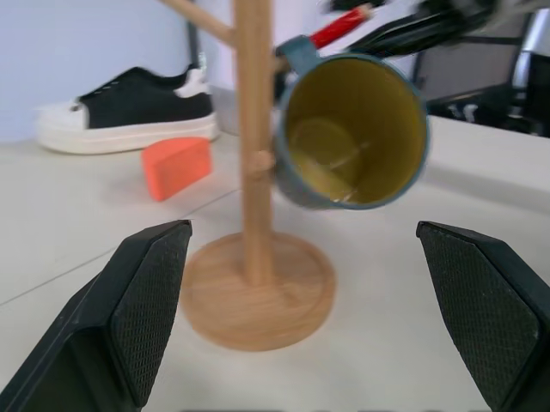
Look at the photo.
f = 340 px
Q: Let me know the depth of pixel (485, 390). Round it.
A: 3 in
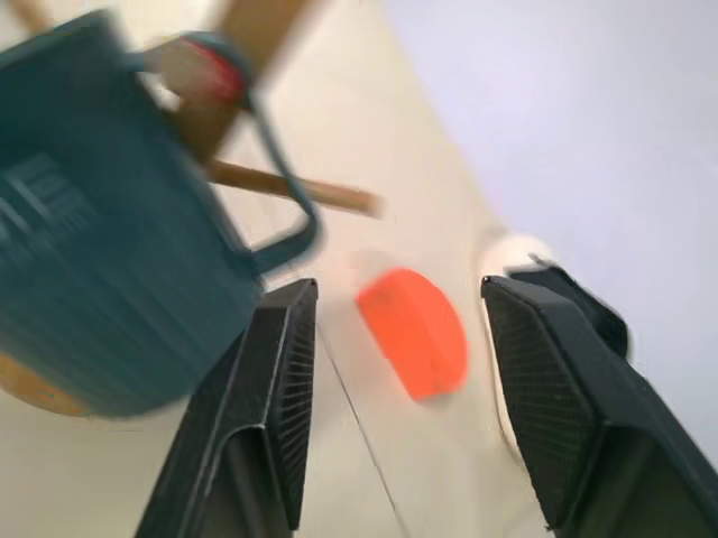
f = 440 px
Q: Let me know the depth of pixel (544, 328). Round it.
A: 3 in
